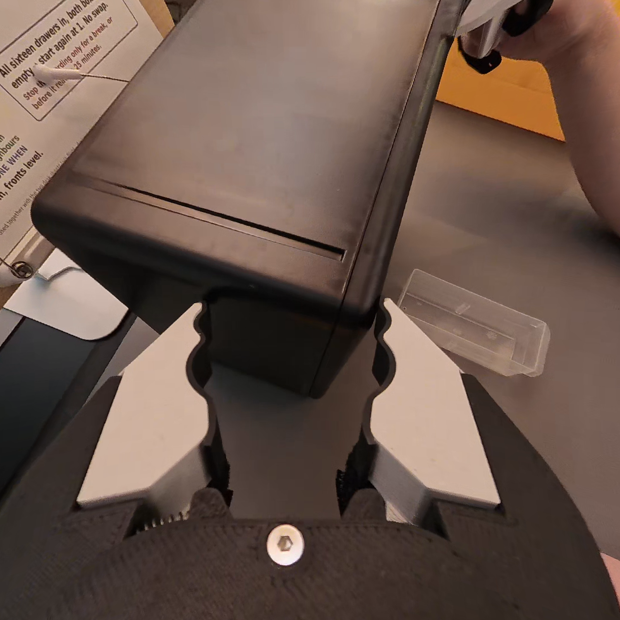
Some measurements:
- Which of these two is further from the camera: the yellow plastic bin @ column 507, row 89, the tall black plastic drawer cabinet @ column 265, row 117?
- the yellow plastic bin
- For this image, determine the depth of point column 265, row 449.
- approx. 29.3 cm
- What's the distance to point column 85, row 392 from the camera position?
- approx. 30.4 cm
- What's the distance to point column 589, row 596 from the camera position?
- approx. 4.7 cm
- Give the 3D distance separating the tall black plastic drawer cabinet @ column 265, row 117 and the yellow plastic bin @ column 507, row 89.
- approx. 46.0 cm
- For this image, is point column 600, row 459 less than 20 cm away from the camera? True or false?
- false
